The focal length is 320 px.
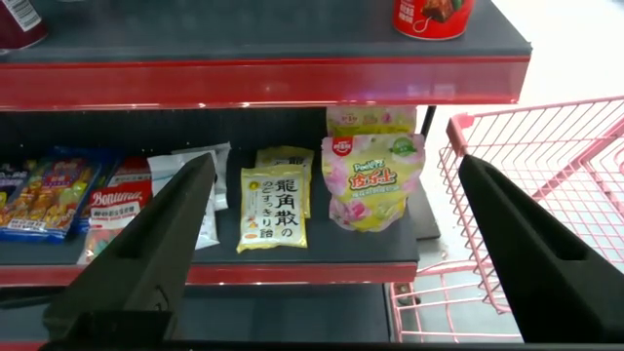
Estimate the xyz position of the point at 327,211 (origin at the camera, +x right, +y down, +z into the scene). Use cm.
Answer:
(3.7, 7.1, 65.8)

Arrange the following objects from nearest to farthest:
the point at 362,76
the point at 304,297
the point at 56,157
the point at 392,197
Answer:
1. the point at 362,76
2. the point at 392,197
3. the point at 56,157
4. the point at 304,297

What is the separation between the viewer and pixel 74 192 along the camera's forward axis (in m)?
0.674

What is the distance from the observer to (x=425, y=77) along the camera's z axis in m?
0.273

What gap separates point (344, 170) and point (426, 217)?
0.824 meters

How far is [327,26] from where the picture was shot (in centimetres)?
29.1

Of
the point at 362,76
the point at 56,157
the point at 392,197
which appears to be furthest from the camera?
the point at 56,157

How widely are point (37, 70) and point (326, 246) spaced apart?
0.481 m

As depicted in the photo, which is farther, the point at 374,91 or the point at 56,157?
the point at 56,157

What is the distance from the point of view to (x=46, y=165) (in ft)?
2.362

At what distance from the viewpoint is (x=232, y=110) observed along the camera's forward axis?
0.689 meters

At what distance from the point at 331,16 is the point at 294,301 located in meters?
0.810

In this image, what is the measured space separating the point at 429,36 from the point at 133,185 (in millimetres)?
630

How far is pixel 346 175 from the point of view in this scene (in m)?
0.541

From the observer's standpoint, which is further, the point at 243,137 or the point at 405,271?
the point at 243,137

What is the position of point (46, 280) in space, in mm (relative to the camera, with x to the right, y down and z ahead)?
(-503, 198, 614)

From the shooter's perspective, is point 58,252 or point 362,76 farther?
point 58,252

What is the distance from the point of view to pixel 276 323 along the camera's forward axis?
2.942 feet

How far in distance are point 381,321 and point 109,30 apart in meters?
0.892

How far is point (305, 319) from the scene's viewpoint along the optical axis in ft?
2.953

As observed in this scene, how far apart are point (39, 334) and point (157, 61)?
1021mm

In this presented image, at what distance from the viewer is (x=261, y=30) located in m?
0.289

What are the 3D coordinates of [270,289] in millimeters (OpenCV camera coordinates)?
(-114, 333, 951)
